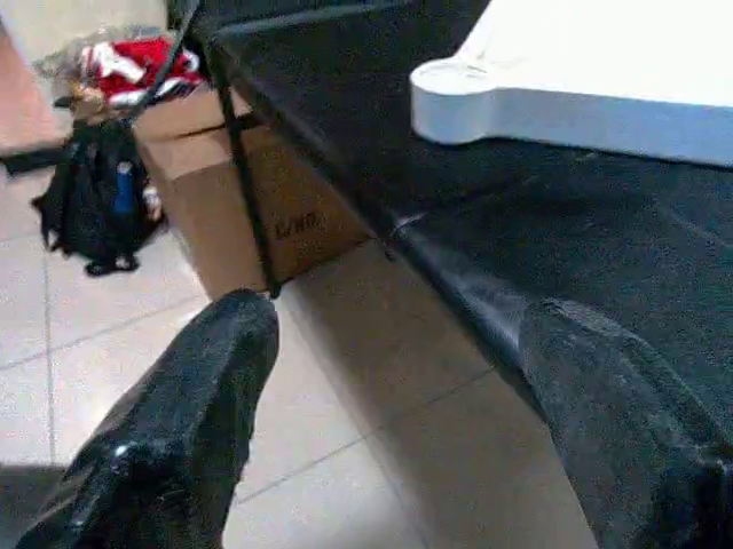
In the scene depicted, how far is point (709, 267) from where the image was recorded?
0.601 ft

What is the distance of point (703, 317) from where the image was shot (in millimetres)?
166

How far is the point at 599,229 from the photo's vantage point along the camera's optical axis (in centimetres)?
20.5

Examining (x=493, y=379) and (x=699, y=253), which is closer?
(x=699, y=253)

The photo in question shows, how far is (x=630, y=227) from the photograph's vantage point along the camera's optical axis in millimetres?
205

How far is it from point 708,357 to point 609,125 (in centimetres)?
13.6

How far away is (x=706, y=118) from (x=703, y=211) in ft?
0.156

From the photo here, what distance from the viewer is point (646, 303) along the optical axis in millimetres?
172

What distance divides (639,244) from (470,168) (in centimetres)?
9.4

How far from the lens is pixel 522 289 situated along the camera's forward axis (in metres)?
0.183

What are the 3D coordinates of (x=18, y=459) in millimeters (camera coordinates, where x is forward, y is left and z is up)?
(799, 623, -325)

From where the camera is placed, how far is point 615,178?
23.3cm

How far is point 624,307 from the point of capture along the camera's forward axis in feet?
0.564

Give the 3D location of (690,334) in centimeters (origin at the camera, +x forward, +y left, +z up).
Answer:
(16.0, -11.6, -2.0)

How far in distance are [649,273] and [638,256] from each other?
0.035ft

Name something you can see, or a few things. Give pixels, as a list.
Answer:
- cardboard box [263,195]
- dark bag [96,195]

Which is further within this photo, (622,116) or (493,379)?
(493,379)
